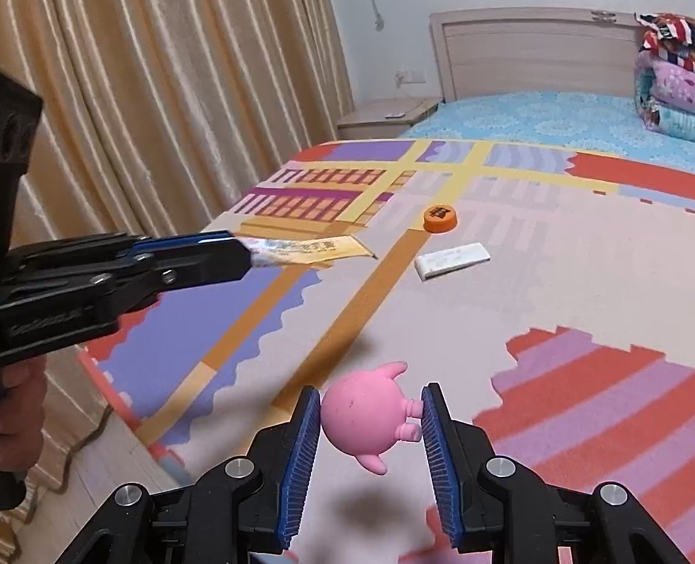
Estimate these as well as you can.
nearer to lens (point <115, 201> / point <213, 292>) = point <213, 292>
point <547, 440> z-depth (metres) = 0.160
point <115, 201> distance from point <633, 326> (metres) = 1.402
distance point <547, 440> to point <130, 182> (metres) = 1.413
